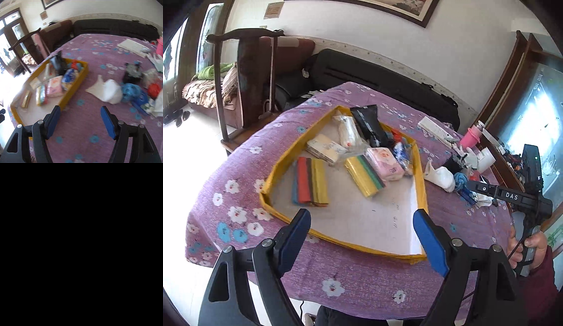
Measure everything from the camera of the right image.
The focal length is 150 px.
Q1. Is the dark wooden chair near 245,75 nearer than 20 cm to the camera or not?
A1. Nope.

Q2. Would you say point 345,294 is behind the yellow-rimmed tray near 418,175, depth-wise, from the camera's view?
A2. Nope.

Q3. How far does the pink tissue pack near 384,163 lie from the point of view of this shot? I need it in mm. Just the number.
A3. 295

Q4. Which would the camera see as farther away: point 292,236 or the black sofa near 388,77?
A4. black sofa near 388,77

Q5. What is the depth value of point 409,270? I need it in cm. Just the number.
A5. 17.5

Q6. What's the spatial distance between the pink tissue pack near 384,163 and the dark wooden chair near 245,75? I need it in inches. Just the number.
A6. 29.3

